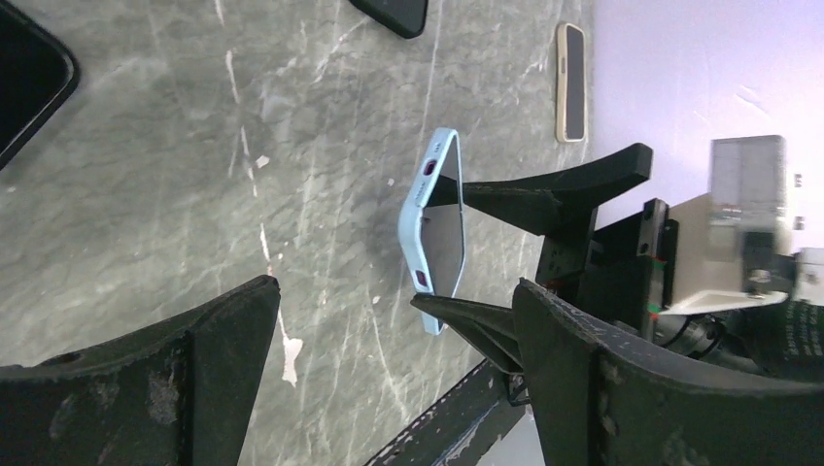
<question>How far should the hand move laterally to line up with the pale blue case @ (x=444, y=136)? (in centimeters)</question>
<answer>right by 2.3</answer>
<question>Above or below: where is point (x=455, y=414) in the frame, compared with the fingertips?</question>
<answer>below</answer>
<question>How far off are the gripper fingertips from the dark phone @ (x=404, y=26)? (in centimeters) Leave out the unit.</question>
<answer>24.5</answer>
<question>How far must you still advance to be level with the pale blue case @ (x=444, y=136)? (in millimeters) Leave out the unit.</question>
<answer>105</answer>
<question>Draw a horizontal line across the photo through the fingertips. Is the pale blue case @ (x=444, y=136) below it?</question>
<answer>no</answer>
